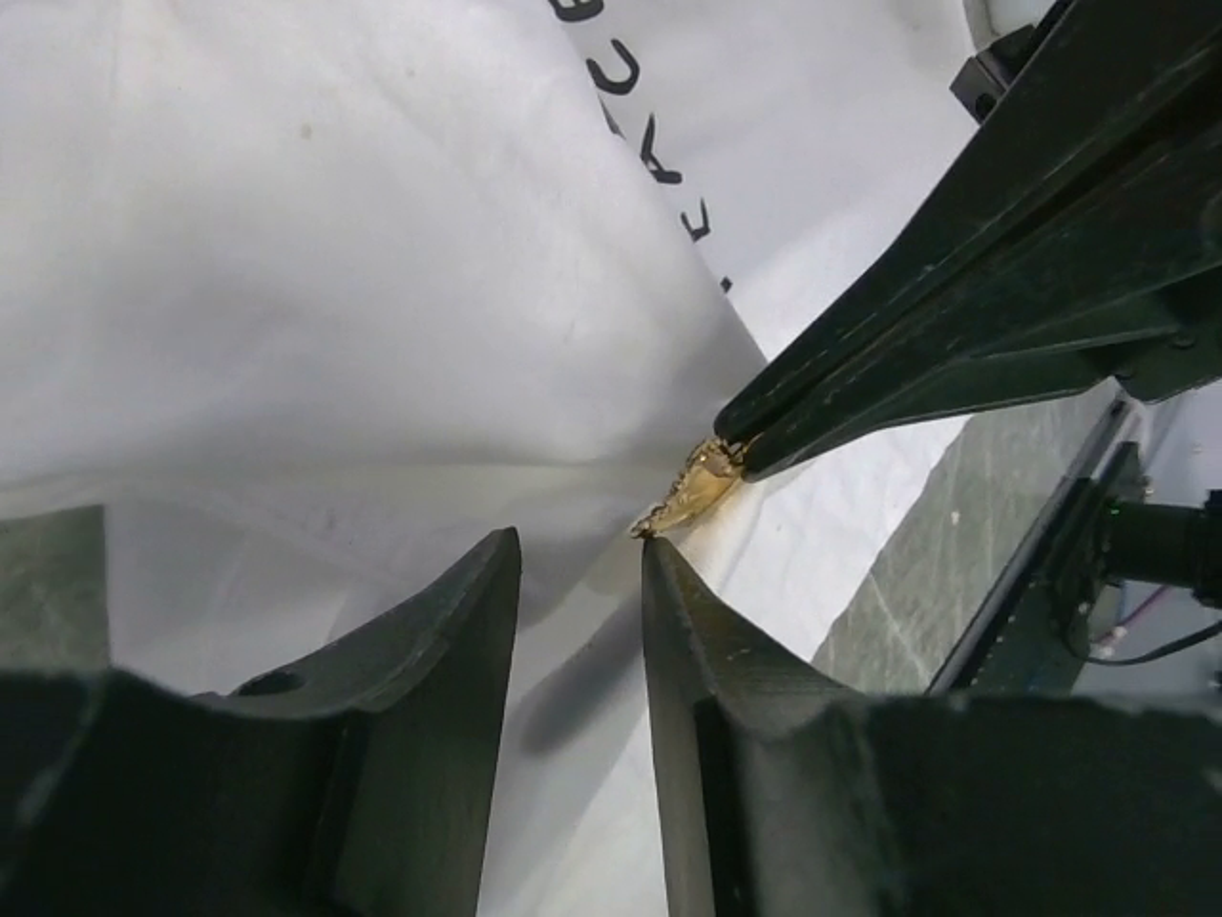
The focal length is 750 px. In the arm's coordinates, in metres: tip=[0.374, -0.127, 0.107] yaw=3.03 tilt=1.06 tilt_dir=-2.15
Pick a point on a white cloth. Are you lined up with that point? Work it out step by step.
White cloth: pixel (354, 304)
Going straight down, the gripper lands at: (425, 526)
Gap right in the image ≈ -0.025 m
Gap up in the image ≈ 0.056 m
Image right, in the arm's axes = (cos(yaw), sin(yaw)) = (cos(3.03), sin(3.03)) = (-0.994, 0.111)
Image up, in the arm's axes = (-sin(yaw), cos(yaw)) = (-0.111, -0.994)
Move = gap right * image right + gap up * image up = -0.025 * (-0.994, 0.111) + 0.056 * (-0.111, -0.994) = (0.019, -0.058) m
Goal = tip + move = (0.374, -0.127) + (0.019, -0.058) = (0.393, -0.185) m
Length of the move = sqrt(0.019^2 + (-0.058)^2) = 0.061 m
Lined up (within 0.02 m)? 0.061 >= 0.02, so no
